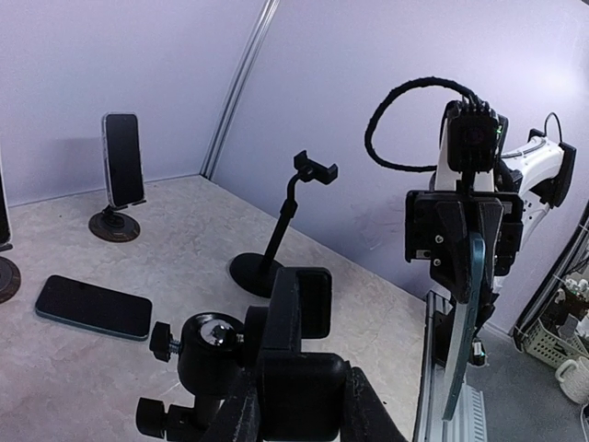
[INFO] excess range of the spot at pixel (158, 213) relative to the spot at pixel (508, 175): 11 inches.
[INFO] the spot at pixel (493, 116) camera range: 7 inches.
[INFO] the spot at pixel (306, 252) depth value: 29 inches.
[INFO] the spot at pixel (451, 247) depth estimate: 8 inches.
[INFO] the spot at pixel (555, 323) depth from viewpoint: 28 inches.
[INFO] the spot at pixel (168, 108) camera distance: 28 inches.
